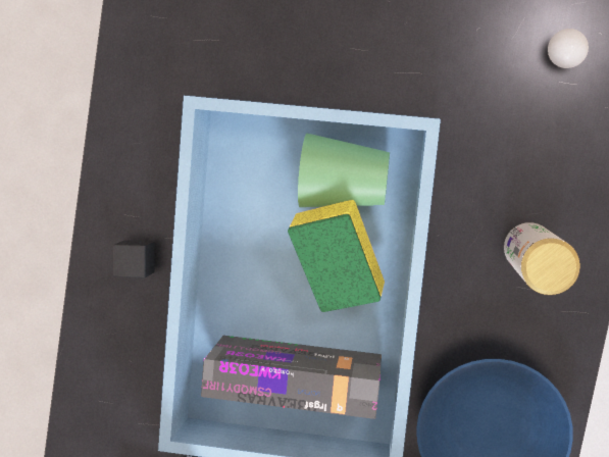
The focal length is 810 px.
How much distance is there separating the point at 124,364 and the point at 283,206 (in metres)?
0.265

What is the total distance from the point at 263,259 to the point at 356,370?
16.6 centimetres

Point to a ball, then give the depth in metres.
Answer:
(567,48), 0.809 metres

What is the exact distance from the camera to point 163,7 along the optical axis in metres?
0.891

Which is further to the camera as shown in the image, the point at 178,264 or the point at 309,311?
the point at 309,311

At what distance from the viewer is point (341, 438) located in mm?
923

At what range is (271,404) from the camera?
2.733 ft

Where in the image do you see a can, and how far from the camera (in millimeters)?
(542, 258), 744 millimeters

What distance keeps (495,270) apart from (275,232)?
0.245m

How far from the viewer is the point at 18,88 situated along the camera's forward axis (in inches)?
64.96

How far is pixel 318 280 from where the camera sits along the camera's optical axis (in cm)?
84.0

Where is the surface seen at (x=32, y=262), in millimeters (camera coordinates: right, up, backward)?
(-568, -71, -1692)

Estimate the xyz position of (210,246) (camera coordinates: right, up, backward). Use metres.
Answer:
(-0.106, -0.020, -0.914)

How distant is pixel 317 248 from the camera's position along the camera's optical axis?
0.822m

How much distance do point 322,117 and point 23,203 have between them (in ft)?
3.466

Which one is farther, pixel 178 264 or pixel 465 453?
pixel 465 453

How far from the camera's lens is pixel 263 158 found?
0.895 metres

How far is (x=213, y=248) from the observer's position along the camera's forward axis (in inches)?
35.99

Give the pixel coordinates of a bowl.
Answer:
(494, 419)

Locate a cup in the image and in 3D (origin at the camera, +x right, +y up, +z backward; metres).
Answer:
[341, 173], at (0.037, 0.055, -0.814)
